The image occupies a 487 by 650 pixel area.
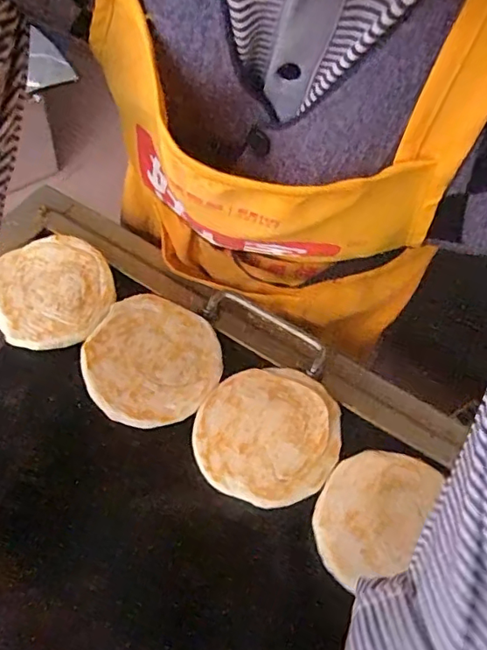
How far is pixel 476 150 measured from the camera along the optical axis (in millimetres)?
245

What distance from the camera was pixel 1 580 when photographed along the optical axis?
0.442 m

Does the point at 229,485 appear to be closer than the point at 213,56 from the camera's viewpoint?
No

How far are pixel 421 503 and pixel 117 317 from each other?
32.0cm

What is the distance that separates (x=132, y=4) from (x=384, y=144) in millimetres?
135

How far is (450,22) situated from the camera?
0.206 m

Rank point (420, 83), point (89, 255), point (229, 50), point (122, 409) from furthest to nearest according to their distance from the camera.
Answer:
1. point (89, 255)
2. point (122, 409)
3. point (229, 50)
4. point (420, 83)

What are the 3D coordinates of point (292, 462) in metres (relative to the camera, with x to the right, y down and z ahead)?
(0.041, 0.118, 0.458)

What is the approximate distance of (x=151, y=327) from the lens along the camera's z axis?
0.518 metres

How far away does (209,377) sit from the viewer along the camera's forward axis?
1.639ft

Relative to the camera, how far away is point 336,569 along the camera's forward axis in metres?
0.418

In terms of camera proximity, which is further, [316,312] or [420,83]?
[316,312]

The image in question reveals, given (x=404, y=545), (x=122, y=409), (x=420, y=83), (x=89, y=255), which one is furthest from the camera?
(x=89, y=255)

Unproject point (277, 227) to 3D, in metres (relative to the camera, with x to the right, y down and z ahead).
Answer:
(0.019, -0.054, 0.305)

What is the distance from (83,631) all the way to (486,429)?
0.380 meters

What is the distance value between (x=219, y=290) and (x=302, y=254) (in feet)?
0.602

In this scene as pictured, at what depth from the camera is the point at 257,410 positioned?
482mm

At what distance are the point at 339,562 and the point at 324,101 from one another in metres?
0.335

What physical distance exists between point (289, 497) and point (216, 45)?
33.9 centimetres

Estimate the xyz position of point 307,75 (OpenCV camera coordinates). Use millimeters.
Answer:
(31, -121, 272)

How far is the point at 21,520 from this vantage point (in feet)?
1.541

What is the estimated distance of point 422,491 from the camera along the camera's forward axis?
1.511 feet
